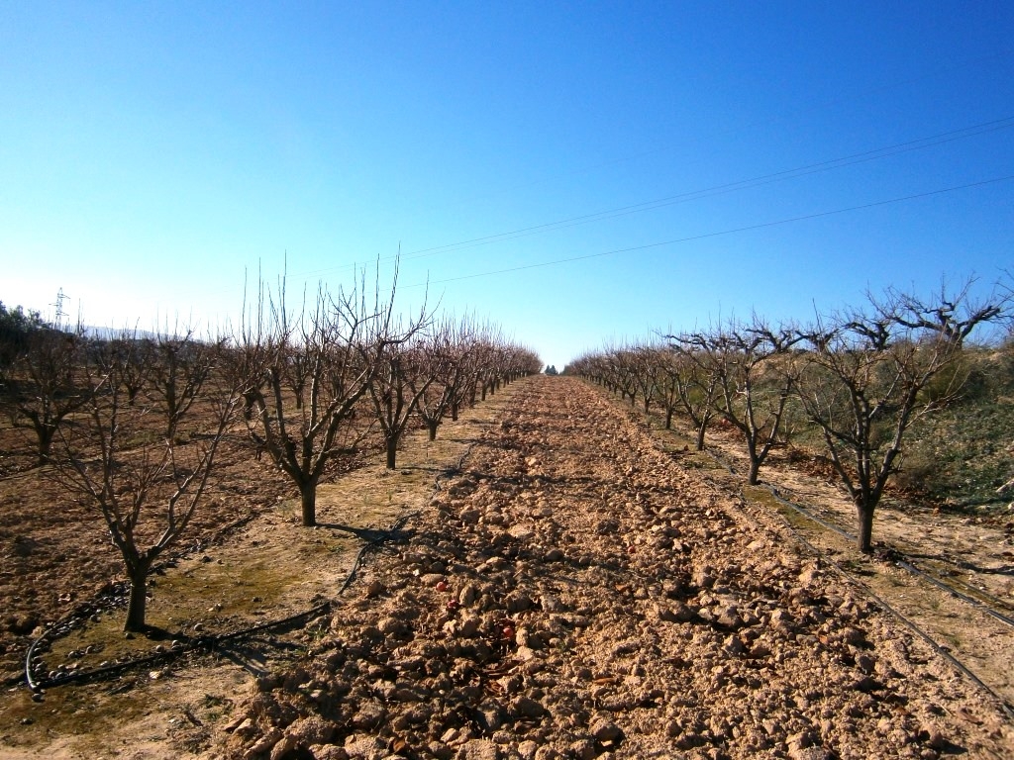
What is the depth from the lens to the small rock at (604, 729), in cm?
351.0
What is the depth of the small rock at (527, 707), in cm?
375.0
